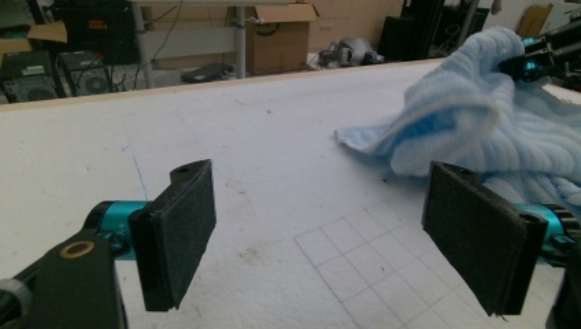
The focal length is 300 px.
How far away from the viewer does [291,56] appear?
2433 millimetres

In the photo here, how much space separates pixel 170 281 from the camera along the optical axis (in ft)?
0.227

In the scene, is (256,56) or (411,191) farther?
(256,56)

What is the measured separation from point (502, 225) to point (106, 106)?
0.358 meters

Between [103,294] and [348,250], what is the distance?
14.9 cm

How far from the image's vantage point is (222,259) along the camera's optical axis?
0.167 meters

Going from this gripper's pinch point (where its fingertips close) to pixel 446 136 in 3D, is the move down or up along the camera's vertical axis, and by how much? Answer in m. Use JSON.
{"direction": "up", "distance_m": 0.028}

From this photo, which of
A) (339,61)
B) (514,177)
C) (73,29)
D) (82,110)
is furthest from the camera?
(339,61)

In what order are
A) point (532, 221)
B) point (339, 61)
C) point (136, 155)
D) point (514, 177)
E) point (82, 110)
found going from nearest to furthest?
point (532, 221), point (514, 177), point (136, 155), point (82, 110), point (339, 61)

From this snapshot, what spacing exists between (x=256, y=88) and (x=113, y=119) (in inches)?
6.93

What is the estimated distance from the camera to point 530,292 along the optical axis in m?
0.165

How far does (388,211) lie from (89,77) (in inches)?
59.94

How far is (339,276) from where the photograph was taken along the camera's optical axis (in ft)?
0.537

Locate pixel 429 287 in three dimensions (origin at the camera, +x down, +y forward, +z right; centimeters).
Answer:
(6.7, 16.2, 7.6)

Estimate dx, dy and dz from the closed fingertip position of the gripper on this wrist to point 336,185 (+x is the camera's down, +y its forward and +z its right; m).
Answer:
(0.009, 0.118, 0.026)

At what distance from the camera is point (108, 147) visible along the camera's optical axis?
0.825 ft

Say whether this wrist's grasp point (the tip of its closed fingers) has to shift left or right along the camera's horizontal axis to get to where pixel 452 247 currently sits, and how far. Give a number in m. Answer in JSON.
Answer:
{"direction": "right", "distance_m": 0.038}

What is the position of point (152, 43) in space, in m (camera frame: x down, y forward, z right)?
(-0.680, 1.656, -0.773)

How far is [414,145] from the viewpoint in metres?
0.232

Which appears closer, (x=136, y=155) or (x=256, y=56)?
(x=136, y=155)

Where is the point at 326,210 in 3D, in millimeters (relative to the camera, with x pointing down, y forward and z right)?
(32, 208, 25)

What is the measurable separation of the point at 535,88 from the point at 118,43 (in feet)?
7.544

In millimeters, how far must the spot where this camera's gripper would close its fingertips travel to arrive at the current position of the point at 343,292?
75

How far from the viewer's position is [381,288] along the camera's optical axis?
0.159 metres

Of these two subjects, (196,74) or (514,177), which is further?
(196,74)

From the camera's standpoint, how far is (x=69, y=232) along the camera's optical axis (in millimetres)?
174

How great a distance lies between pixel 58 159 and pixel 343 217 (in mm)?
224
